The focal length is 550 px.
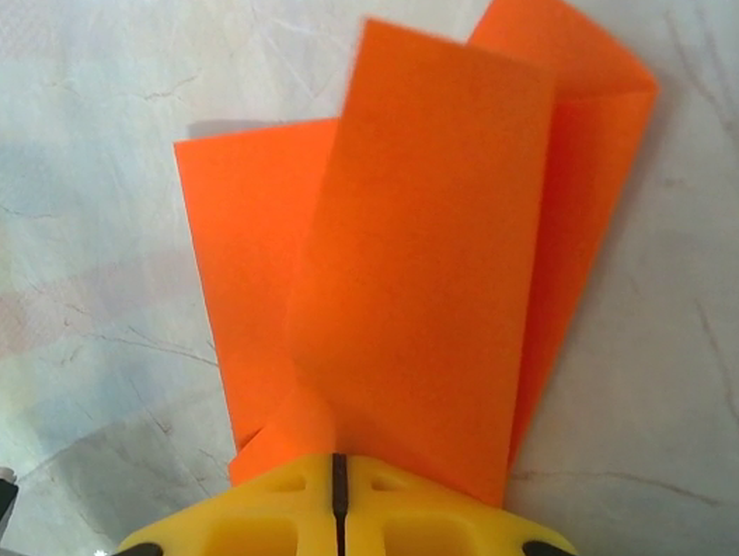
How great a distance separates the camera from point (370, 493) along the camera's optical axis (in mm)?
76

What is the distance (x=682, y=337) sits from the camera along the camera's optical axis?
0.187ft

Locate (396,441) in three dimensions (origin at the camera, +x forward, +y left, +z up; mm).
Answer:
(75, -4, -22)

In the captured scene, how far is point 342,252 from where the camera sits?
2.64 inches

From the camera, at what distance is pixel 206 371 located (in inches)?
4.47

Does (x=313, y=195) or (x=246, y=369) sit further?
(x=246, y=369)

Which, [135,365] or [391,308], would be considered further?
[135,365]

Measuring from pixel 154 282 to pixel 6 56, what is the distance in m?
0.074

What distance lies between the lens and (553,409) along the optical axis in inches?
2.66

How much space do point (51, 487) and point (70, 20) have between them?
18.2cm

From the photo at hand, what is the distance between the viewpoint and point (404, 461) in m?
0.078

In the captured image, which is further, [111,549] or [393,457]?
[111,549]

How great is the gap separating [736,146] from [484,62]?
0.077ft

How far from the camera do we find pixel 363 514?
70 mm

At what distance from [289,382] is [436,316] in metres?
0.033

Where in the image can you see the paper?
(424, 288)

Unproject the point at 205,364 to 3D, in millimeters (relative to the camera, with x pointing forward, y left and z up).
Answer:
(113, 34, -18)

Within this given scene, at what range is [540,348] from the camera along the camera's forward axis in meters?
0.064
